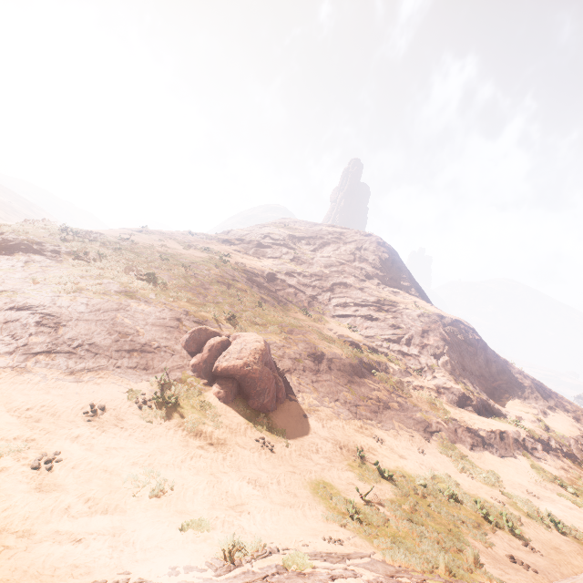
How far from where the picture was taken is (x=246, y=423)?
40.0 feet

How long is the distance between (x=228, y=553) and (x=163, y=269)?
18444mm

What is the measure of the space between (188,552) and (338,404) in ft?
38.7

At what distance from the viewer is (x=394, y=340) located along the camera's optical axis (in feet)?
91.2

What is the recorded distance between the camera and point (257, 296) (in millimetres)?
25531

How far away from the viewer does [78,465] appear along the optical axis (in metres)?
7.61

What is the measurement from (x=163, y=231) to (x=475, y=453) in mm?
34613

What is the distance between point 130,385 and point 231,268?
17323 mm

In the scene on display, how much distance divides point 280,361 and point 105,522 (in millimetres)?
11489

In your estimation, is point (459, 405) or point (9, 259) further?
point (459, 405)

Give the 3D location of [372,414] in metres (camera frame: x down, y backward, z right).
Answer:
(7.22, -17.17, 4.75)

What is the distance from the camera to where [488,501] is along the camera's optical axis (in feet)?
41.9

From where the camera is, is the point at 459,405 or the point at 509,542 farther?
the point at 459,405

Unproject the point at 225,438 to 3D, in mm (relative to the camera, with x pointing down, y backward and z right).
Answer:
(5500, -10898, -2469)

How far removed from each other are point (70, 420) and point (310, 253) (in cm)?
3580

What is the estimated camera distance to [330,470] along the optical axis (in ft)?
36.8

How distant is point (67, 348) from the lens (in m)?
11.8

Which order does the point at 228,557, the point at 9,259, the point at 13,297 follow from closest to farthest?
the point at 228,557 → the point at 13,297 → the point at 9,259

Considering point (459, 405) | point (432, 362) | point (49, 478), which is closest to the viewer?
point (49, 478)

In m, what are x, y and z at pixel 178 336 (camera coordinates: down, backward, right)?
(2.32, -14.98, -5.83)

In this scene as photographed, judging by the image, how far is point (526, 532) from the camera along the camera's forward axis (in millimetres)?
11133

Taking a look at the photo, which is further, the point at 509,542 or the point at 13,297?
the point at 13,297

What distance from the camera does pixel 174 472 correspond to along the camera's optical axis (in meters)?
8.48
